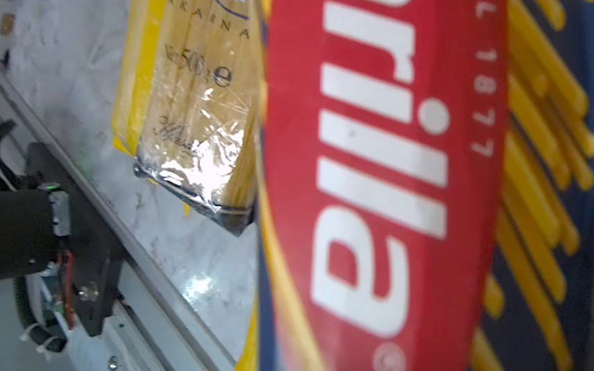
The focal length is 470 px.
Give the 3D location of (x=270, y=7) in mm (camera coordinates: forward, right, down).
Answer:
(58, -3, -21)

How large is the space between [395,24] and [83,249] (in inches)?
15.96

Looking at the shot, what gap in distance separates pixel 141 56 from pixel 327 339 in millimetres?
274

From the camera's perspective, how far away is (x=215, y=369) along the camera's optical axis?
0.304 meters

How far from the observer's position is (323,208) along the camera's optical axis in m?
0.054

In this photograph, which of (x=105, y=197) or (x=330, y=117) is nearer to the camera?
(x=330, y=117)

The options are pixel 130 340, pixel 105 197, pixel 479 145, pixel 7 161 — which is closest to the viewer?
pixel 479 145

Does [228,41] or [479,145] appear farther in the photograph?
[228,41]

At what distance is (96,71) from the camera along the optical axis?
43.0 centimetres

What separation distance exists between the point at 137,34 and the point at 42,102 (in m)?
0.272

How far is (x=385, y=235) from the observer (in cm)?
5.1

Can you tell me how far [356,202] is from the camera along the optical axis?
0.171 feet

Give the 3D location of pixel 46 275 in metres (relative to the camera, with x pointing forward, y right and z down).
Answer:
(0.458, -0.190, 0.062)

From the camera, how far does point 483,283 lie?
5.1cm

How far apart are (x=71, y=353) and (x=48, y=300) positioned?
2.79 inches

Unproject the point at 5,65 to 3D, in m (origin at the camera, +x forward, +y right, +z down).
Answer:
(0.661, -0.336, -0.143)

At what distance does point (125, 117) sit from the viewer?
0.317 meters

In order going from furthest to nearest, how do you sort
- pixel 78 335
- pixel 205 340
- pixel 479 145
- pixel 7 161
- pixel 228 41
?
pixel 7 161, pixel 78 335, pixel 205 340, pixel 228 41, pixel 479 145

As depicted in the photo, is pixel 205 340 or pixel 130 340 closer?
pixel 205 340

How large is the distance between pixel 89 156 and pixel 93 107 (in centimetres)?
3.7

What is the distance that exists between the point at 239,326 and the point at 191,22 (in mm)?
153

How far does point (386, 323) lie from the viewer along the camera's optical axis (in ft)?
0.169

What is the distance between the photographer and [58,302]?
18.61 inches
